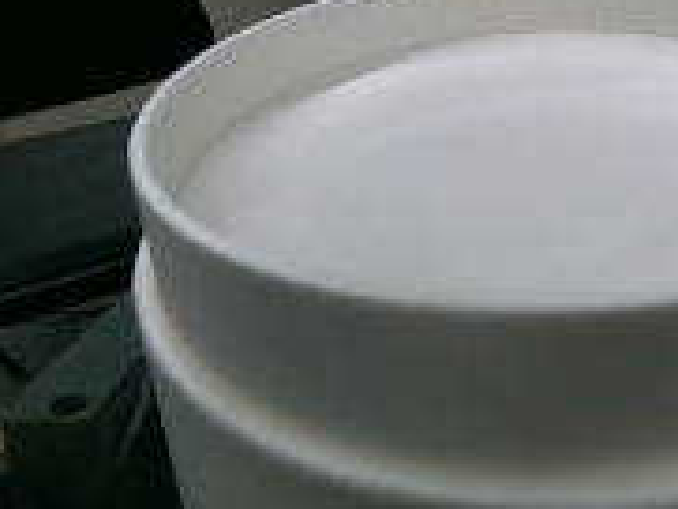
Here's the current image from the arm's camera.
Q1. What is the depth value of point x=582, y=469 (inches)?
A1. The z-distance from the camera to point x=582, y=469 is 1.9 inches.

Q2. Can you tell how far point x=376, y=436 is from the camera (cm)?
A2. Seen from the camera, point x=376, y=436 lies at a depth of 5.2 centimetres.

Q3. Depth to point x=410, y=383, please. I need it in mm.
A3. In camera coordinates, point x=410, y=383 has a depth of 49 millimetres.

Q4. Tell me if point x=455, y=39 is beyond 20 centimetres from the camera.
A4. No

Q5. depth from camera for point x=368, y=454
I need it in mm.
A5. The distance from the camera to point x=368, y=454 is 53 millimetres.

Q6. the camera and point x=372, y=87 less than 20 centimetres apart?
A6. Yes

